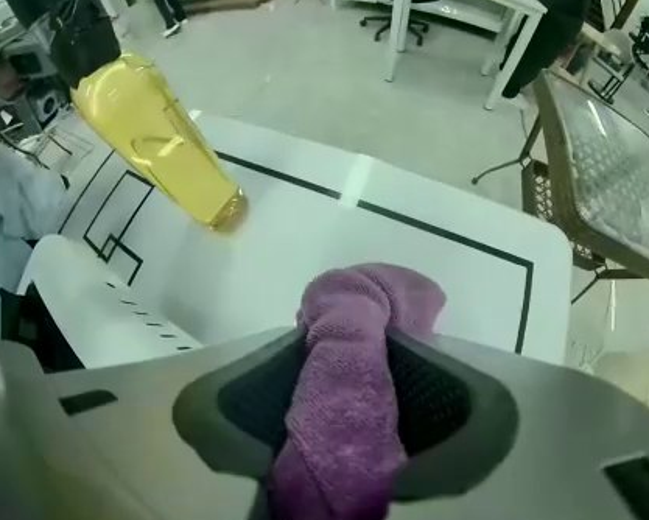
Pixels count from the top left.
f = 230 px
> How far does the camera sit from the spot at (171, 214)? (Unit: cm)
20.4cm
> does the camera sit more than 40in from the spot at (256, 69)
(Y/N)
Y
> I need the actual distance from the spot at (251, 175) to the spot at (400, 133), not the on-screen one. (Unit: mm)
1266mm
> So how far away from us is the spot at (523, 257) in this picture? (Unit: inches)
6.4in
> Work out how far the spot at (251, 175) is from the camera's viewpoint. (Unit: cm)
20.8cm
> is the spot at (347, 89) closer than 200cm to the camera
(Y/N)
Y
